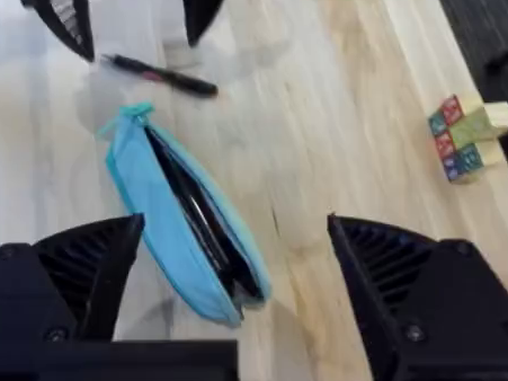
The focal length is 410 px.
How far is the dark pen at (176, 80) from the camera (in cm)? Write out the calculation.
Real span ≈ 13.9 cm
Endpoints: (106, 59), (216, 93)
Apparent span = √((216 − 106)² + (93 − 59)²) = 115 px
Distance = focal length × real span / apparent span = 410 × 13.9 / 115 = 49.6 cm
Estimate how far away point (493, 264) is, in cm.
48.2
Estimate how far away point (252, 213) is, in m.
0.46
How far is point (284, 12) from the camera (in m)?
0.56
